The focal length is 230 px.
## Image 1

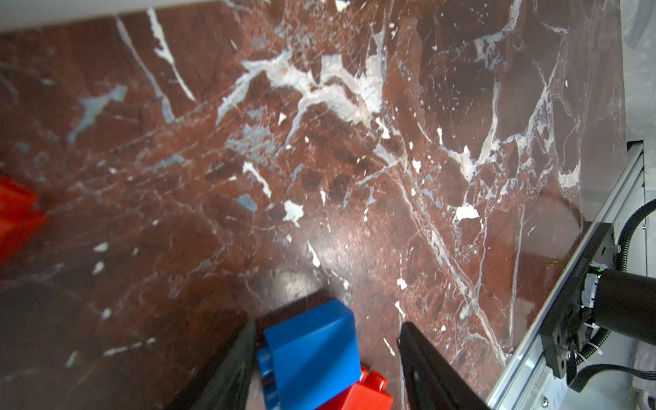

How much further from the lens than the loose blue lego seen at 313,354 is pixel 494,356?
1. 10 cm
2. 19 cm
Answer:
1
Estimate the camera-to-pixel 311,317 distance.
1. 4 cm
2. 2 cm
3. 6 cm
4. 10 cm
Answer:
4
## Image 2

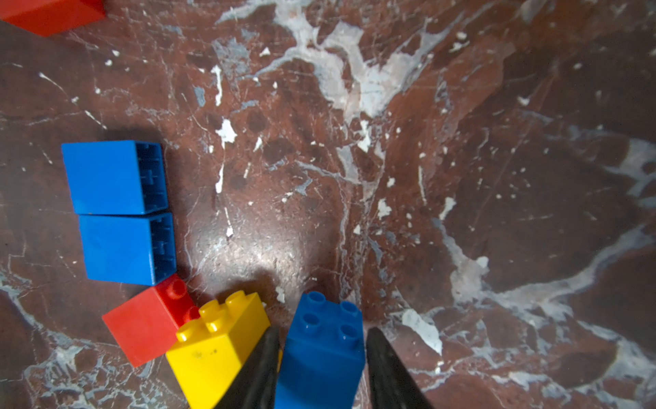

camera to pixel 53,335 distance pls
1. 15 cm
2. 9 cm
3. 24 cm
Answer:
1
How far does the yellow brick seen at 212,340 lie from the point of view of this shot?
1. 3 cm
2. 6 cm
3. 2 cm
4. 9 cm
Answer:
4
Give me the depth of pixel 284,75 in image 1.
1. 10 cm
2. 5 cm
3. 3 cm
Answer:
1
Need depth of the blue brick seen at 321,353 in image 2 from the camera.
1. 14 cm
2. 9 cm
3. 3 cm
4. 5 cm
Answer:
2
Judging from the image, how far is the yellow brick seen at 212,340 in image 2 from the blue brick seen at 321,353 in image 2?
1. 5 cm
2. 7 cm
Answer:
1
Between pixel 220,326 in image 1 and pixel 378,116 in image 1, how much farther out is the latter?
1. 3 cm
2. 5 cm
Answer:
1
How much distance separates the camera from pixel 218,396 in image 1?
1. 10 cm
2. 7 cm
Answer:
2
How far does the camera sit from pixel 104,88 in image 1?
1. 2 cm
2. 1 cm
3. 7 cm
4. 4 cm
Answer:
3
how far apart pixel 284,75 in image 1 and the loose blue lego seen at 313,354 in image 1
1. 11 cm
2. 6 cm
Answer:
1
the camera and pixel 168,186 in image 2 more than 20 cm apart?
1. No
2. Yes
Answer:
1
